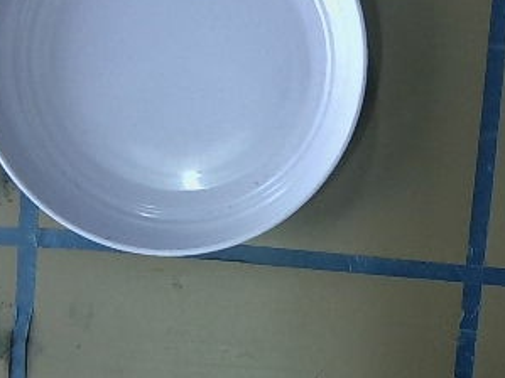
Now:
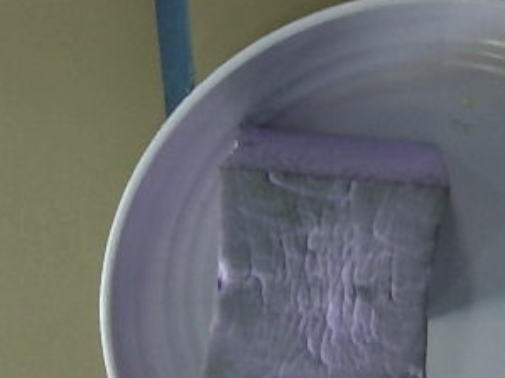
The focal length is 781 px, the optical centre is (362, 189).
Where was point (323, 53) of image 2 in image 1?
out of view
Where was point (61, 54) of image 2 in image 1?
out of view
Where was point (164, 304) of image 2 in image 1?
[13, 32]
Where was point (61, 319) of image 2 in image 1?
out of view
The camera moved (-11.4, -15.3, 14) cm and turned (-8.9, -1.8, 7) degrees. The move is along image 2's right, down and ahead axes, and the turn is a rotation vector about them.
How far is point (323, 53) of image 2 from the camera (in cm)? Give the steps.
Same point in image 1: out of view, so can't triangulate
Depth ≈ 22.0 cm
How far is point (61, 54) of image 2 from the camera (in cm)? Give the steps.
Same point in image 1: out of view, so can't triangulate
Depth ≈ 23.9 cm
